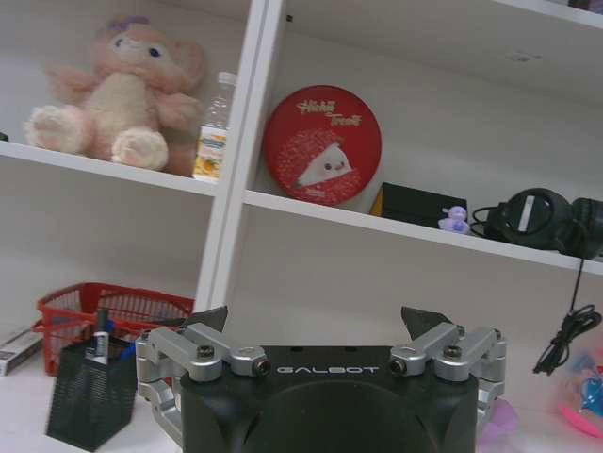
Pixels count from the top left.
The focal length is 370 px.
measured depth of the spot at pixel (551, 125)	77.1 centimeters
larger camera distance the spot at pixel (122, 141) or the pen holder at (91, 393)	The spot at pixel (122, 141)
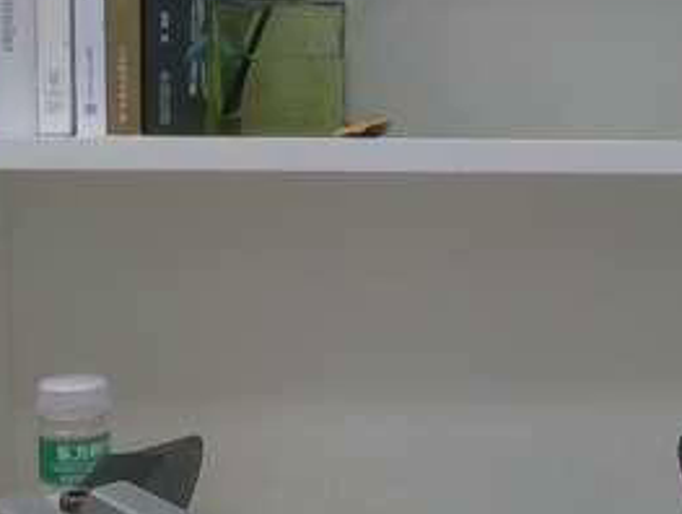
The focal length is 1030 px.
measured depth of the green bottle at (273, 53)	66.1 centimeters
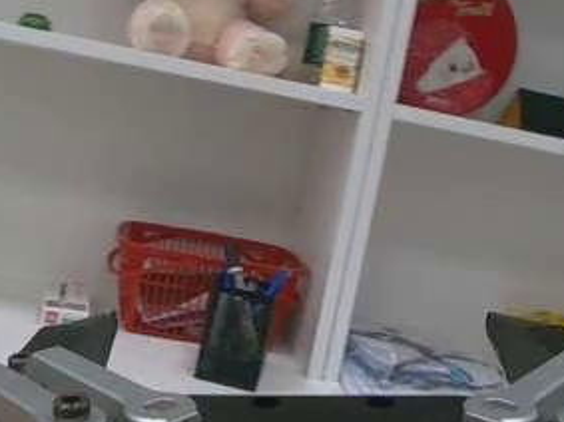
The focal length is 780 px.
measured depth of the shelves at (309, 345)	97.6 centimeters
